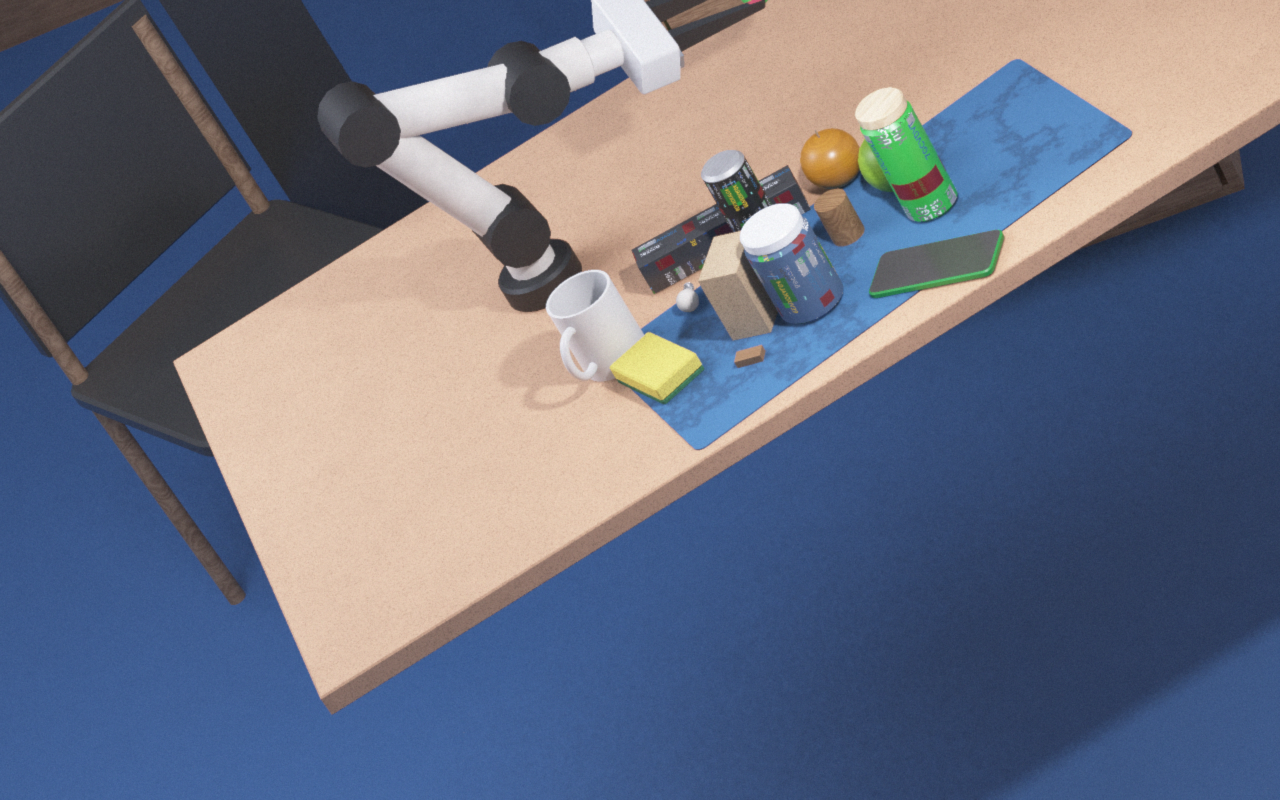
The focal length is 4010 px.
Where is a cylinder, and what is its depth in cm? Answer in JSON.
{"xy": [839, 217], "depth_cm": 441.3}
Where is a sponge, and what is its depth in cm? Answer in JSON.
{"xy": [656, 368], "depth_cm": 437.9}
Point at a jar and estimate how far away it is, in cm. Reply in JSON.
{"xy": [791, 264], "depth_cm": 430.3}
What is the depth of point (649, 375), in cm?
437.5
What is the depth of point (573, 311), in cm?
447.6
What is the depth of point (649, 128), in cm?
482.7
